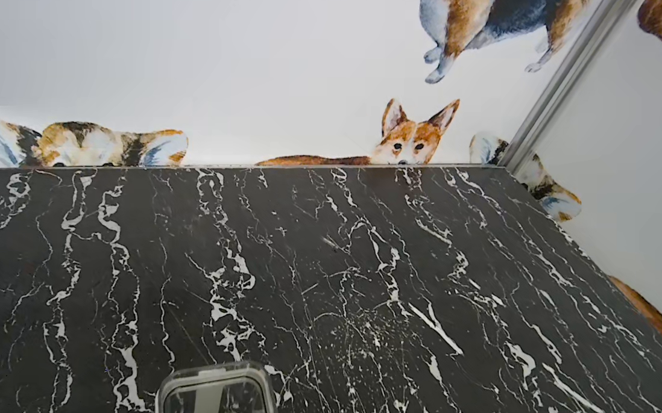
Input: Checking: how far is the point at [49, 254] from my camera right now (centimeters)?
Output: It's 41.5cm away.
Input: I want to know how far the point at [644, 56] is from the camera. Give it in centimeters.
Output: Close to 68.4cm.
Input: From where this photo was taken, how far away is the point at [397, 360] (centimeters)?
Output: 44.8cm, roughly.
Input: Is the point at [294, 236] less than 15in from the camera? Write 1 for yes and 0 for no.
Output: 0
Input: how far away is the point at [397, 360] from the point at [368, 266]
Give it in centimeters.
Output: The distance is about 12.8cm.
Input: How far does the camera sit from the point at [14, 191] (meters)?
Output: Approximately 0.462m.
